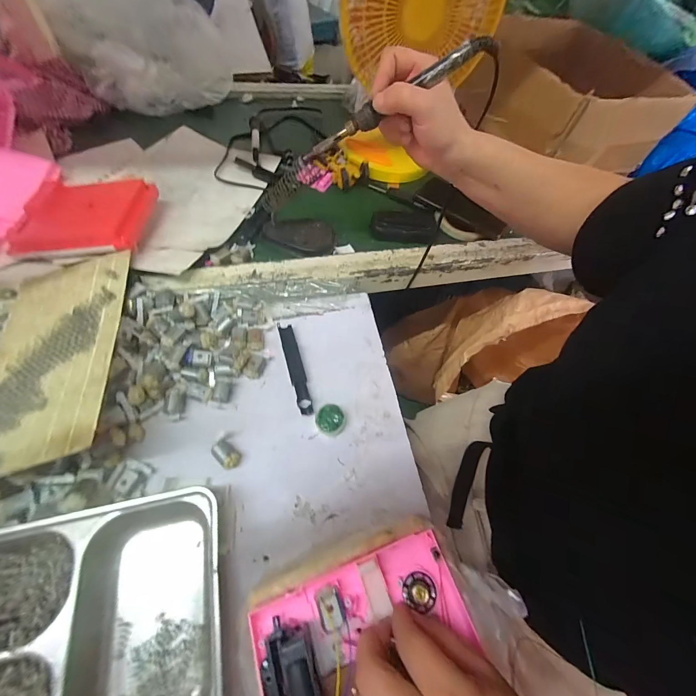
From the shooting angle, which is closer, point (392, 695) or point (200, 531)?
point (392, 695)

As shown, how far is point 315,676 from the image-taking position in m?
0.217

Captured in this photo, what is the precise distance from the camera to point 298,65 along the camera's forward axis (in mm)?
1490

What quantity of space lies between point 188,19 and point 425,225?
667mm

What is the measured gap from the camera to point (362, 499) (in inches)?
12.72

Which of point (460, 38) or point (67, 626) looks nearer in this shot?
point (67, 626)

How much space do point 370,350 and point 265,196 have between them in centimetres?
33.6

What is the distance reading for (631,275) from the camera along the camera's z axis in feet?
1.447

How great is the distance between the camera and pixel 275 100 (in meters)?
0.699

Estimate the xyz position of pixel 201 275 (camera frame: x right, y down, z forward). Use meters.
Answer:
(-0.202, -0.100, 0.429)

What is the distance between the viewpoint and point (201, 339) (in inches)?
14.28

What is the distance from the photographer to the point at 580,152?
483mm

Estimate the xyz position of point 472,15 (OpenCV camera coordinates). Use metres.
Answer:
(0.169, -0.453, 0.425)

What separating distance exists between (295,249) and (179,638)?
44.5 cm

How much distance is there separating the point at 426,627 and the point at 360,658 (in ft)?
0.179

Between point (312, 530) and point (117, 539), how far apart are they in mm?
170

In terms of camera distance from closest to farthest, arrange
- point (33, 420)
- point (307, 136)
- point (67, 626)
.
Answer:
point (67, 626), point (33, 420), point (307, 136)

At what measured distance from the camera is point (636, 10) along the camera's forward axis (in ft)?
1.858

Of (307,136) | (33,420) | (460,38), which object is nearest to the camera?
(33,420)

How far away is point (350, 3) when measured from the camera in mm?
396

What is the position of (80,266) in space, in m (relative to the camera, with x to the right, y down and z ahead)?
(-0.337, -0.103, 0.394)

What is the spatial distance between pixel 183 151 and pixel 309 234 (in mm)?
309

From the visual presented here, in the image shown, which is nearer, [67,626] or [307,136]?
[67,626]
